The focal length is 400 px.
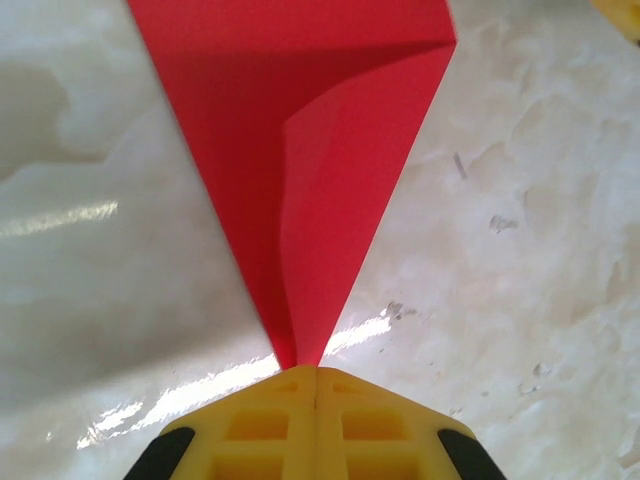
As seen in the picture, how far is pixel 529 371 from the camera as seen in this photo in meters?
0.17

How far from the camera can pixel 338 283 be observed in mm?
131

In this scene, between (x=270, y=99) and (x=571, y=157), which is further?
(x=571, y=157)

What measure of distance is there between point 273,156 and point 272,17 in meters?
0.04

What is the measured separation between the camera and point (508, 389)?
16.6 centimetres

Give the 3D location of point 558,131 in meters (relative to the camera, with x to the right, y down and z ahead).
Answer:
(0.097, -0.044, 0.155)

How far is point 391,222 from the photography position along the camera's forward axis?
0.444 feet

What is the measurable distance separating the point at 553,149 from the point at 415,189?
66mm

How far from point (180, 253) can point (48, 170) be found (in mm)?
39

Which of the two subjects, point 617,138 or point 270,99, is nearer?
point 270,99

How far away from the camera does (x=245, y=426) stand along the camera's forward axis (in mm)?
71

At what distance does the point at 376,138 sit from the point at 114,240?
8.5cm

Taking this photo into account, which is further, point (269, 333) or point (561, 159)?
point (561, 159)

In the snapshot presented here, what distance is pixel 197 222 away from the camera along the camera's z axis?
11.4 centimetres

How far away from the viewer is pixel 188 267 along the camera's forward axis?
0.12 meters

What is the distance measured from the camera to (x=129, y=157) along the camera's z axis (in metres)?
0.10

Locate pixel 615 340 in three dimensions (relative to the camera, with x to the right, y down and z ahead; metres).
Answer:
(0.145, 0.047, 0.187)

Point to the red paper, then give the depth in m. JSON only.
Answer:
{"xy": [301, 150], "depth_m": 0.120}
